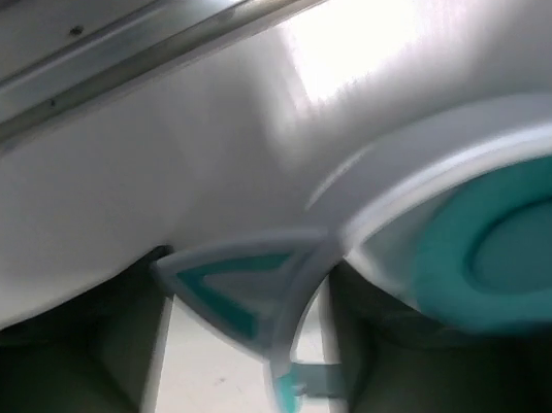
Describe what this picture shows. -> A blurry close-up shows a grey and teal plastic item between two dark gripper fingers, in front of a shiny metallic surface.
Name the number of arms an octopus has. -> An octopus has eight arms.
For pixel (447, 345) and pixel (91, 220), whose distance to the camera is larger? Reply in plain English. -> The more distant is pixel (91, 220).
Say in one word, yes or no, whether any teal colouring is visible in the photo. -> Yes
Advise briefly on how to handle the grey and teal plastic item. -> Grip its narrow part gently but firmly.
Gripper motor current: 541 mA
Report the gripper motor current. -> The gripper motor current is 541 mA.
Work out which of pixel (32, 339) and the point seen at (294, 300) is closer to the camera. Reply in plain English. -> Pixel (32, 339) is in front.
